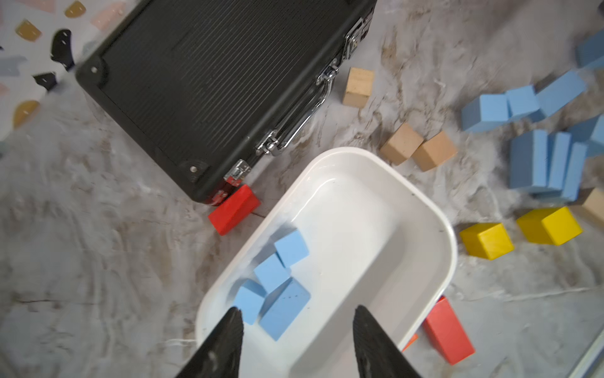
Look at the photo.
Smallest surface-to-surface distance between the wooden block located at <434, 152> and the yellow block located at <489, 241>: 7.4 centimeters
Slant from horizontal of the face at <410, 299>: 83 deg
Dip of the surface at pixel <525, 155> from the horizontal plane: 83 deg
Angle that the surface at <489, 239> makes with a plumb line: 88 deg
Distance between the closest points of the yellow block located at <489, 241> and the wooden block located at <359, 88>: 18.0 centimeters
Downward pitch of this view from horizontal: 82 deg
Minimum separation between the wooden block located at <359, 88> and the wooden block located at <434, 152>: 7.9 centimeters
